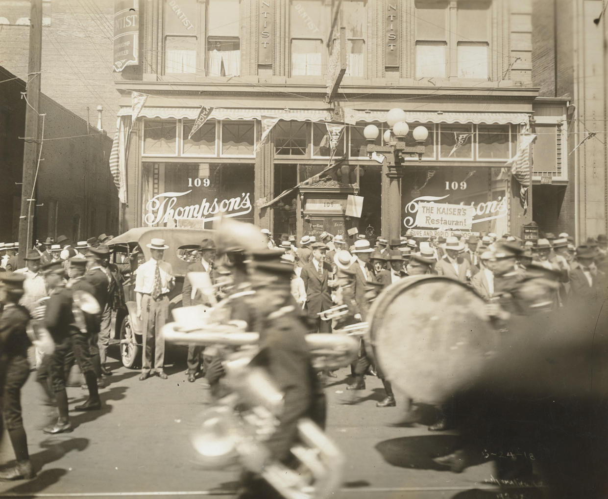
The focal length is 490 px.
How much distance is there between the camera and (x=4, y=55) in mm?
4688

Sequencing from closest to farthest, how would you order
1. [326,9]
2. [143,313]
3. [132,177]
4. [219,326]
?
1. [219,326]
2. [326,9]
3. [143,313]
4. [132,177]

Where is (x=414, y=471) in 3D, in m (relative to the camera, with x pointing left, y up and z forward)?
(-0.93, -1.87, 4.10)

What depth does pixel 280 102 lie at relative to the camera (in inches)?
274

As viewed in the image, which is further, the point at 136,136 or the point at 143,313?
the point at 136,136

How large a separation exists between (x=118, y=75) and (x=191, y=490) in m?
6.56

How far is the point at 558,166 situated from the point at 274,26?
330cm

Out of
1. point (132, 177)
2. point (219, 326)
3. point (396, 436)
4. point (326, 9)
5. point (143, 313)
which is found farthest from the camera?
point (132, 177)

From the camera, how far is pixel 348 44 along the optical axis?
5945 mm

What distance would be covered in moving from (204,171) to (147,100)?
1781 millimetres

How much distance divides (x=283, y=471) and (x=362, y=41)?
15.5ft

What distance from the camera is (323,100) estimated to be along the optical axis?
638cm

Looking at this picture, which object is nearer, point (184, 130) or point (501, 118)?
point (501, 118)

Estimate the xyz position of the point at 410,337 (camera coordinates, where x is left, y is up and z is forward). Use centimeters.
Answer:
(-77, -64, 353)

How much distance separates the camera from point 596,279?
3.72 meters

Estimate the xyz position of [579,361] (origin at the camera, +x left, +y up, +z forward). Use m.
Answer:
(-2.03, -0.83, 3.59)

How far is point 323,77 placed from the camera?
6266 mm

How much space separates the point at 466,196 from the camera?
5879 millimetres

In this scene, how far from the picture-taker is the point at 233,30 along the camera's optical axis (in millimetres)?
5973

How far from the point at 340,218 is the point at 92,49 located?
4.99 metres

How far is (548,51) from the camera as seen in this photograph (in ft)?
15.4

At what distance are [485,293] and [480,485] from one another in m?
1.56

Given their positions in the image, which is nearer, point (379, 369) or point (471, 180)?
point (379, 369)
